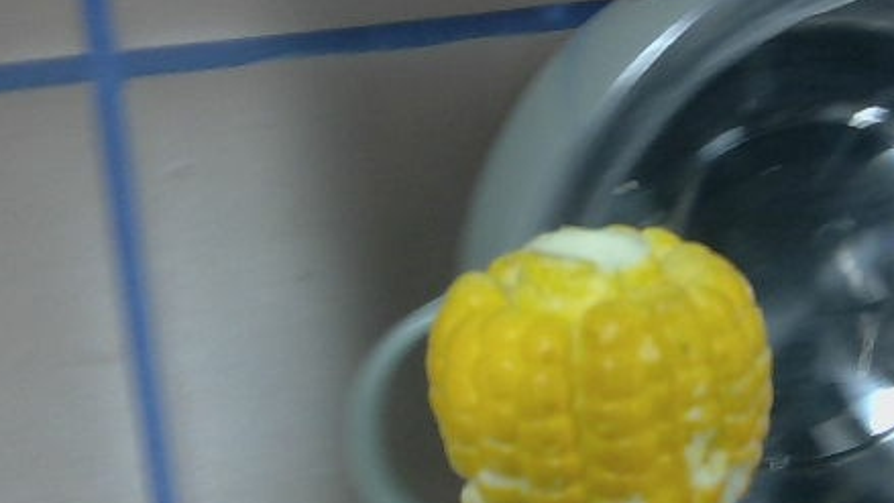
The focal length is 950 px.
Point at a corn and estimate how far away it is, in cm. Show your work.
Position in the image: (599, 361)
Edge pixels: (451, 461), (756, 461)
Apparent span = 756 - 451 = 305 px
Physical span ≈ 4.3 cm
Depth = focal length × physical span / apparent span = 950 × 4.3 / 305 = 13.4 cm
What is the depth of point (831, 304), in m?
0.361
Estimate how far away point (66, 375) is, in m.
0.364
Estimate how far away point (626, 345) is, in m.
0.125
